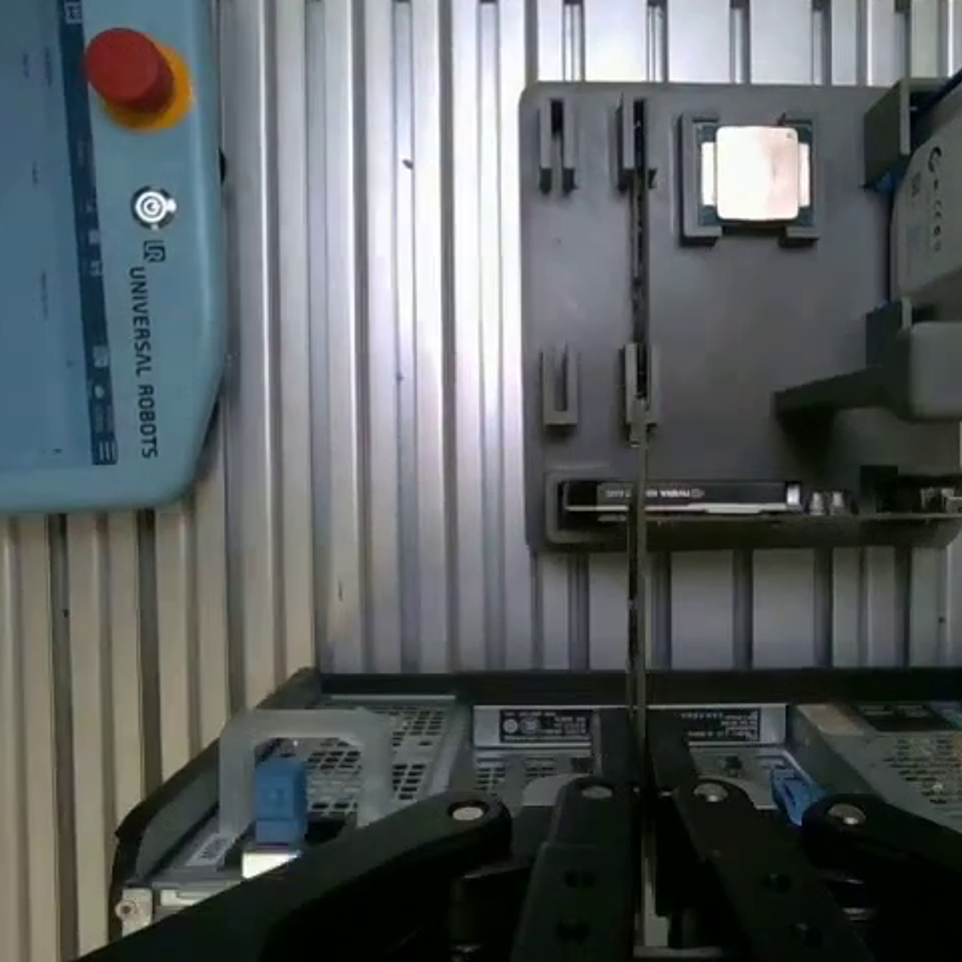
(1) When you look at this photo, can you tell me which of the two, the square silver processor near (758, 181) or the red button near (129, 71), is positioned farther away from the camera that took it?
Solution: the square silver processor
